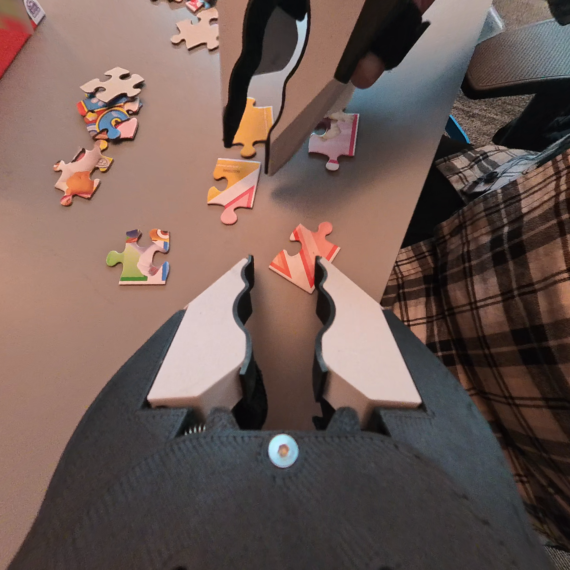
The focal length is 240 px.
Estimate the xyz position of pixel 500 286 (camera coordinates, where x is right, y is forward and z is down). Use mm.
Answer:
(163, 181, 1)

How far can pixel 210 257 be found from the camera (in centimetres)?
16.5

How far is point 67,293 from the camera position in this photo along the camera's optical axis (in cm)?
16.4

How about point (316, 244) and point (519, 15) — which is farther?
point (519, 15)

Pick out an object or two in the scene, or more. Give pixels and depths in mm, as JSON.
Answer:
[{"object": "grey table", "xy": [61, 339], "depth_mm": 157}]

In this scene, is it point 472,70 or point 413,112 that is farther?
point 472,70

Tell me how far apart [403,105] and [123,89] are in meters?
0.223

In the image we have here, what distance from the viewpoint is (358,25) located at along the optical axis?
0.100m

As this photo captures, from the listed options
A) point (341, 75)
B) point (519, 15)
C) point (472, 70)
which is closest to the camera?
point (341, 75)

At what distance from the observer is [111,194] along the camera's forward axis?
0.180 m

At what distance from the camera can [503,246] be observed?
0.182 m

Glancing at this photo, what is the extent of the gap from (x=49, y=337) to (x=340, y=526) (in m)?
0.203

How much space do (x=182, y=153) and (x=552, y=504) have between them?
16.00 inches

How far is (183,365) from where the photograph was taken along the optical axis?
0.235 ft

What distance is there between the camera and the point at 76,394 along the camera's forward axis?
0.490 ft

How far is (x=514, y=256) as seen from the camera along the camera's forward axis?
17.4 cm

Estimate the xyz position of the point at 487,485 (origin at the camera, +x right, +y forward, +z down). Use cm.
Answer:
(4.0, 4.8, 4.0)

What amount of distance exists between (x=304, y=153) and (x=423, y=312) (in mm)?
194
